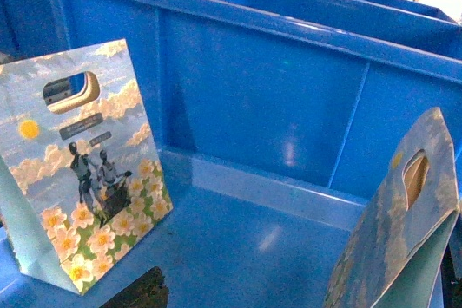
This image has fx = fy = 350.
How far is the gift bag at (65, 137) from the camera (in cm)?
24.4
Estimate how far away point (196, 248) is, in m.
0.309
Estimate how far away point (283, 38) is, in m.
0.292
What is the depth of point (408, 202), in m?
0.180
